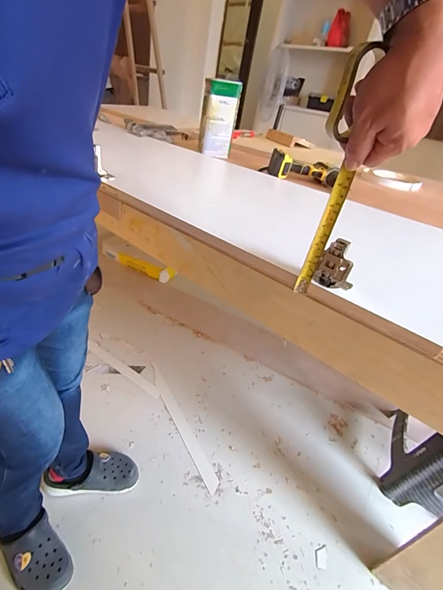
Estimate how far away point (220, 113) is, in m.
1.022
